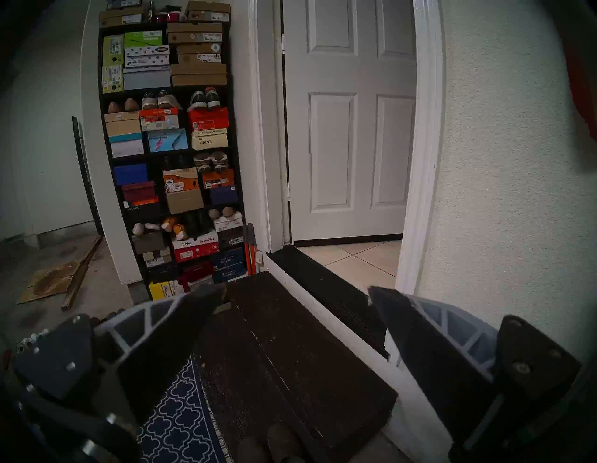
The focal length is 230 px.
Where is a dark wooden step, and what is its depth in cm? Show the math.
Pixel: (274, 367)
Edge pixels: (225, 441), (328, 331)
Size in pixels = √((328 − 225)² + (441 − 331)²) = 151 px
Physical size ≈ 55.4 cm
Depth = focal length × physical size / size in pixels = 230 × 55.4 / 151 = 84.4 cm
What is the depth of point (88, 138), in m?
1.133
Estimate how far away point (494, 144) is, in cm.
33.2
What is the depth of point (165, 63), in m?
1.017
